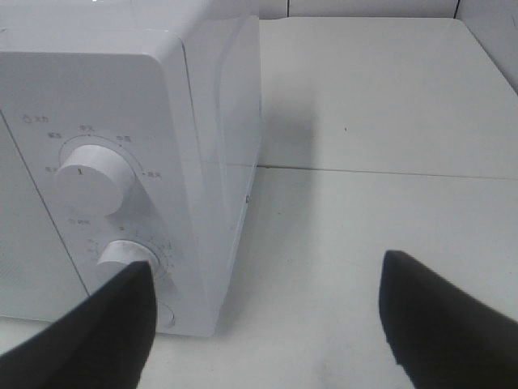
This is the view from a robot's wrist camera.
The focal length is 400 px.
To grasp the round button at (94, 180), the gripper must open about 3.5 centimetres.
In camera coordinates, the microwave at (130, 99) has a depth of 19.9 centimetres.
